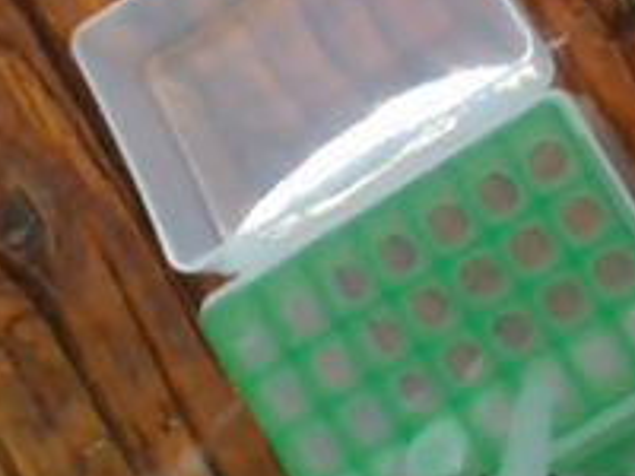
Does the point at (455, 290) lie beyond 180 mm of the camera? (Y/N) Y
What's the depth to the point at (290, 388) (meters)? Its depth is about 0.422 m.
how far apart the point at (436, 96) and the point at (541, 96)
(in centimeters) Straight line: 13.2 cm.
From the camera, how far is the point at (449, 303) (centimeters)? 40.8 cm.
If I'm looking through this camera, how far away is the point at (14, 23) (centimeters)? I'd estimate 56.3 cm.
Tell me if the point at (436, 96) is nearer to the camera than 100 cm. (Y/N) Y
